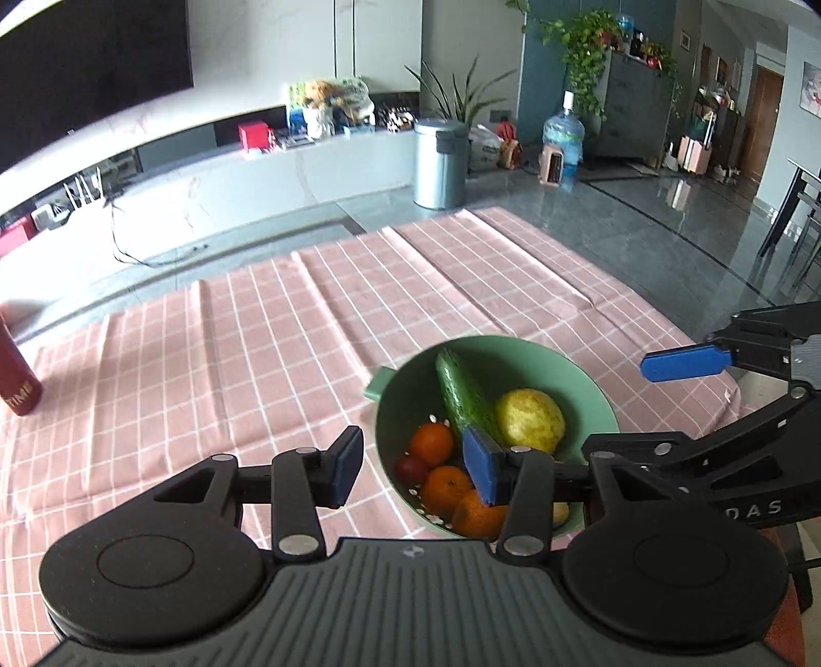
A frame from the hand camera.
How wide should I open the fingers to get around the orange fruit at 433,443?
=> About 3.6 cm
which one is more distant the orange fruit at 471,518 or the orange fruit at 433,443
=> The orange fruit at 433,443
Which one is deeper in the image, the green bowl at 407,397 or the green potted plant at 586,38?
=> The green potted plant
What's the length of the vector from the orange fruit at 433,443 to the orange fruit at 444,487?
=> About 4.0 cm
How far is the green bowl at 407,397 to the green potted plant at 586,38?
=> About 277.8 cm
